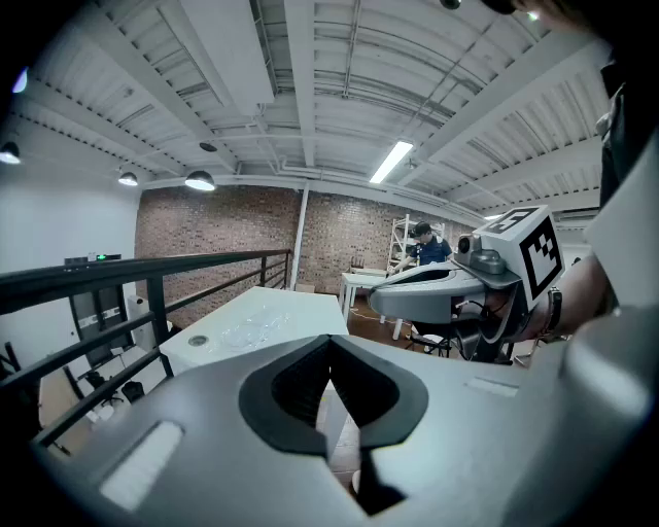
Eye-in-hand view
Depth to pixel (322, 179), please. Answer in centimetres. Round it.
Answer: 324
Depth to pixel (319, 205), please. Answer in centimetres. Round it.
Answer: 337
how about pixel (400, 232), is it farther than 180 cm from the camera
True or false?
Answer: True
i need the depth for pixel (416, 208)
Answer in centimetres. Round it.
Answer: 346
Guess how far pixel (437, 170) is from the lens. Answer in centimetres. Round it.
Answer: 256
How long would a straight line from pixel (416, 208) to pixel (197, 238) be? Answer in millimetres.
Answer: 5530
